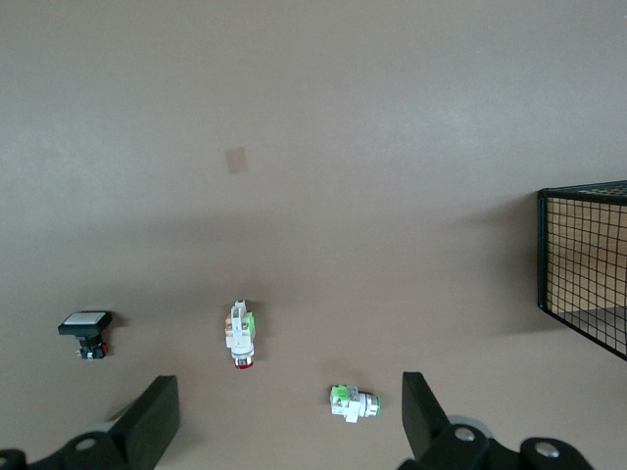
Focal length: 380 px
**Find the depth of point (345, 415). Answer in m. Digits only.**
0.483

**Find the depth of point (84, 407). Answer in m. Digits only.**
0.519

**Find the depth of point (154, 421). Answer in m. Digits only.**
0.128

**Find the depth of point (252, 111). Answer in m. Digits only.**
0.448

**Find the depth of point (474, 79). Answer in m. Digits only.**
0.443

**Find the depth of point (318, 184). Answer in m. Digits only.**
0.465

